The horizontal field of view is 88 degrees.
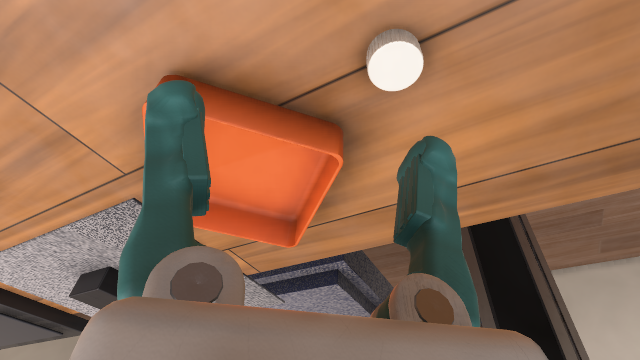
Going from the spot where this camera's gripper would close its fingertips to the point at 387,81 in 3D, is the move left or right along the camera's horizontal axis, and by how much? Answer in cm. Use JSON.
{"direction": "right", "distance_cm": 4.4}

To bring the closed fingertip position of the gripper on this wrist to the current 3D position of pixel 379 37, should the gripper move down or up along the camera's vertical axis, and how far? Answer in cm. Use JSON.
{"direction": "up", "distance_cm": 6.5}

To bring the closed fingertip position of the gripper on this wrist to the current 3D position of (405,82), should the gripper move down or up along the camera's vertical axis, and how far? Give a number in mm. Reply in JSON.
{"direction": "up", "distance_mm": 41}

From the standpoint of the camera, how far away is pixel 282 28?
0.195 meters

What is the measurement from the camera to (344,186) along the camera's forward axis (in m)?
0.296

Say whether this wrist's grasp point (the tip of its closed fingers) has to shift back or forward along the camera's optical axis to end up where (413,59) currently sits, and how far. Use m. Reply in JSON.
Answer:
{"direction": "forward", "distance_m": 0.066}

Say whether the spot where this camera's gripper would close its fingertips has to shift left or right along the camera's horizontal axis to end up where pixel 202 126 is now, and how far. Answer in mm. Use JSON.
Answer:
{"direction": "left", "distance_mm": 31}

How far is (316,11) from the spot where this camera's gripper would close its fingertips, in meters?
0.101

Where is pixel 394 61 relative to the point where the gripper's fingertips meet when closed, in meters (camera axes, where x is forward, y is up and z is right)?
(0.068, 0.050, 0.046)

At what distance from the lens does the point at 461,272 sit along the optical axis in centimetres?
8.5

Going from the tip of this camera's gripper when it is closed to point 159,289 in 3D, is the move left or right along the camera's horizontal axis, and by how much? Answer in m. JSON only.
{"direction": "left", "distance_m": 0.025}

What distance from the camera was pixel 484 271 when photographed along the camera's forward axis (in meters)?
0.595

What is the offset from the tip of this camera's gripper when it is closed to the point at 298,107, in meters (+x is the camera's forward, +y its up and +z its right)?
(0.114, 0.034, -0.012)

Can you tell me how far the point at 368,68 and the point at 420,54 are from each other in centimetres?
2.9

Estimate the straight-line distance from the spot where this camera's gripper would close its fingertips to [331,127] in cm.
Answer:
11.6

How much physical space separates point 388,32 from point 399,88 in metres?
0.032

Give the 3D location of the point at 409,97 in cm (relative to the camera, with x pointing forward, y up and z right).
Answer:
(22.5, 5.6, 6.0)

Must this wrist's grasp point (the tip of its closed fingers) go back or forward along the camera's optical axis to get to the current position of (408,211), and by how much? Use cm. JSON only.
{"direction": "back", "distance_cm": 2.2}

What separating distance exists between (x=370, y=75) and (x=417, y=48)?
29mm

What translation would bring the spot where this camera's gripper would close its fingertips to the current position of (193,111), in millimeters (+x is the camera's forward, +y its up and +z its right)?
(-25, 3, -33)
